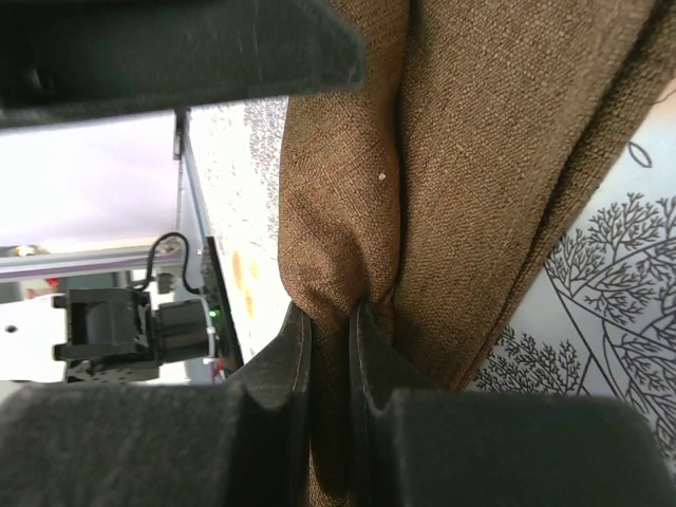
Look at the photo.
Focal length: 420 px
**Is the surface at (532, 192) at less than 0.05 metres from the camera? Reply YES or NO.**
NO.

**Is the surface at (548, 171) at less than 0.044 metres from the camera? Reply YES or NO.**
NO.

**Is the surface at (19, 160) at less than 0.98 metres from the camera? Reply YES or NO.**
YES.

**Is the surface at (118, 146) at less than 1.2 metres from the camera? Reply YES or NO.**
YES.

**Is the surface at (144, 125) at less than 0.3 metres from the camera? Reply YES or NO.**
NO.

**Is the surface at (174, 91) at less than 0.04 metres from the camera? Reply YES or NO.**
NO.

